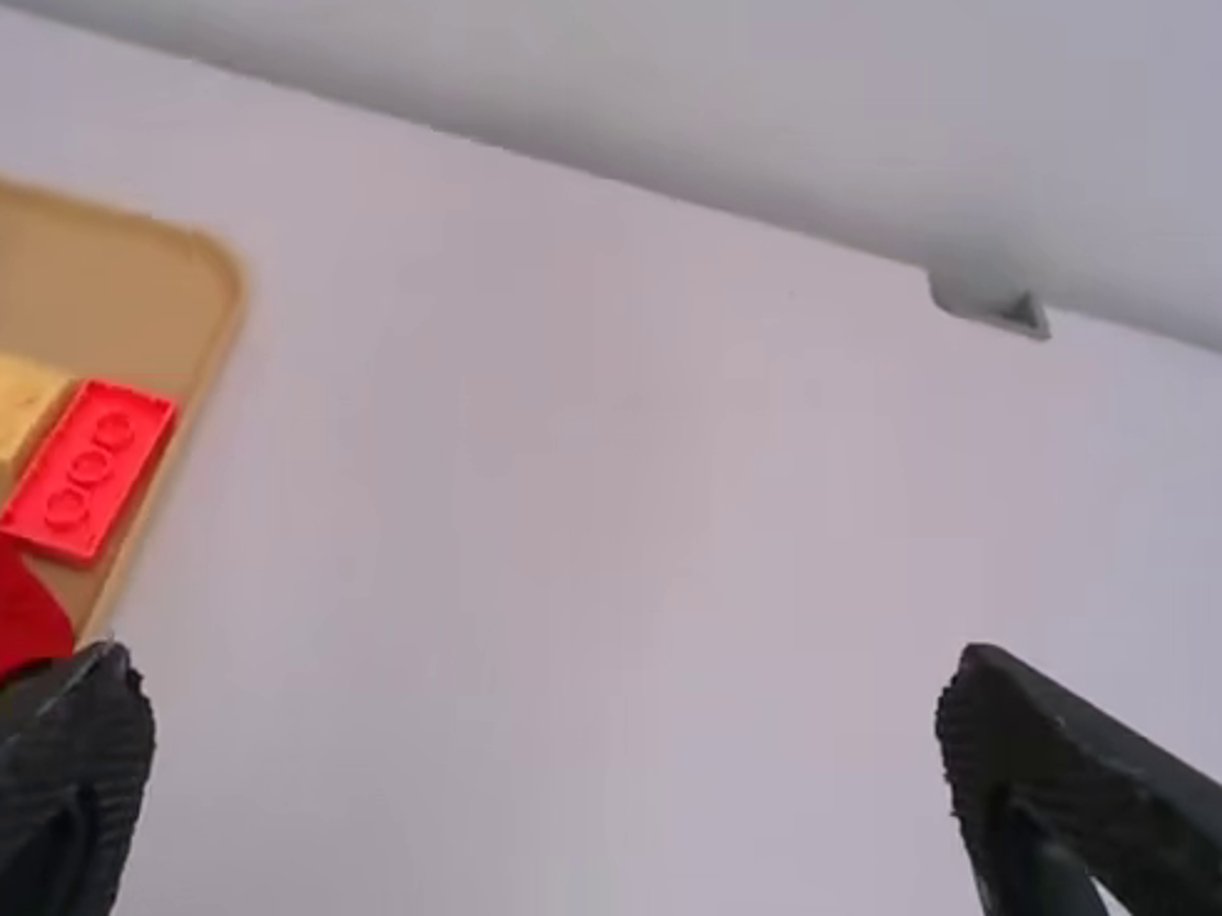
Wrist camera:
Q1. is a 1.9 cm opening between the fingers wide enough for the red block at (x=90, y=471)? True or false?
A1. False

Q2. In camera-relative terms, what left/right, up/down and forward/back movement carries the pale yellow block at (x=1, y=409) to the position of the red block at (x=90, y=471)? (Unit: cm)
A2. 2.7 cm to the right / 2.1 cm down / 0.5 cm forward

